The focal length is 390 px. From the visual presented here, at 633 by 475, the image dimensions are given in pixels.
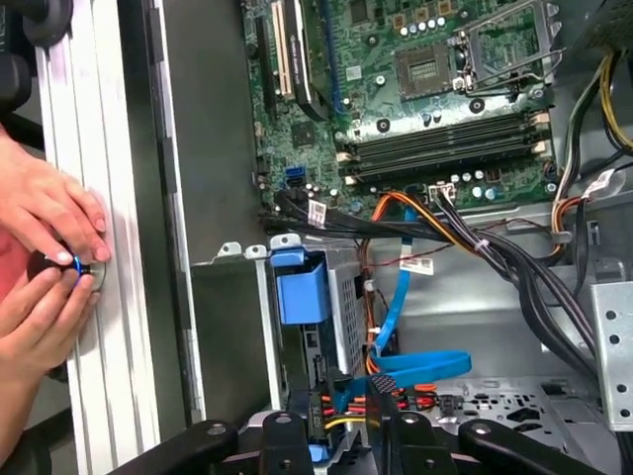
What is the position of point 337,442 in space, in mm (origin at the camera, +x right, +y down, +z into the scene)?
(13, 110, 213)

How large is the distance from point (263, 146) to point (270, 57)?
0.08 metres

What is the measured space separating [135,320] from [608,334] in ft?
1.41

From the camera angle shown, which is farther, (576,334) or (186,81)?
(186,81)

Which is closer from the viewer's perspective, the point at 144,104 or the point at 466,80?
the point at 144,104

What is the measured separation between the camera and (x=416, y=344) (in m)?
0.34

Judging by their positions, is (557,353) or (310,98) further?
(310,98)

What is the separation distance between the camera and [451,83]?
0.32 m

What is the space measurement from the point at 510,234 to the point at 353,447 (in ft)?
0.67

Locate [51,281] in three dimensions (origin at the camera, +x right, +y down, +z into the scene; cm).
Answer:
(-27.1, 4.1, 40.2)

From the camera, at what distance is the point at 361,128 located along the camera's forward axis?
13.41 inches

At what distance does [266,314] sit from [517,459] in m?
0.14

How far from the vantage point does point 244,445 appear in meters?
0.11

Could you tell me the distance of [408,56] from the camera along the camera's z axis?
0.33 meters

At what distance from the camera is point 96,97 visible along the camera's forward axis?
1.511 ft

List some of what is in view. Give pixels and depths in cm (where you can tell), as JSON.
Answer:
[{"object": "disk", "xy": [317, 359], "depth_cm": 21.0}, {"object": "blue data cable", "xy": [421, 368]}]

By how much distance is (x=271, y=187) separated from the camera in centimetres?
36.7

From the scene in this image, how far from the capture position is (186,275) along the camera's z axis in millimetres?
218
